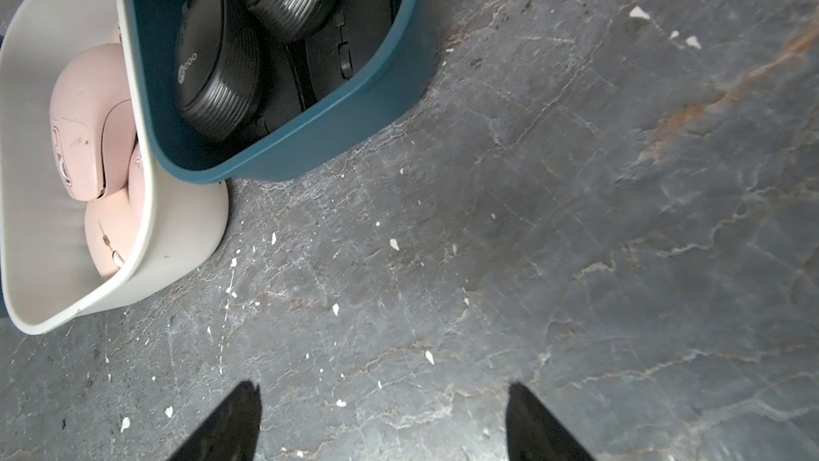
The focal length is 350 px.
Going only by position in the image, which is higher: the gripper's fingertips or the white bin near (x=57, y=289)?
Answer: The white bin near (x=57, y=289) is higher in the image.
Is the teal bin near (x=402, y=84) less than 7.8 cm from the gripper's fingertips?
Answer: nope
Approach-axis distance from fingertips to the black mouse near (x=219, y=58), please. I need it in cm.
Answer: It's 12.1 cm.
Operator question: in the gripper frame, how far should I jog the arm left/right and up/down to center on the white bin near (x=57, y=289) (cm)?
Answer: It's 23.8 cm left and 7.8 cm down.
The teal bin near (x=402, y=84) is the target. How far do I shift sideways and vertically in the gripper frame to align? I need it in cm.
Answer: Shift 0.6 cm right and 6.1 cm up.
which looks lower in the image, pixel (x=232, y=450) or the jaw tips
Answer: Pixel (x=232, y=450) is lower in the image.
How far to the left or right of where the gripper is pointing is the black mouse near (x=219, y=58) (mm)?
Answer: Approximately 84 mm left.
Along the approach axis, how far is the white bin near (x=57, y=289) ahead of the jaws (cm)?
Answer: Around 13.3 cm forward.
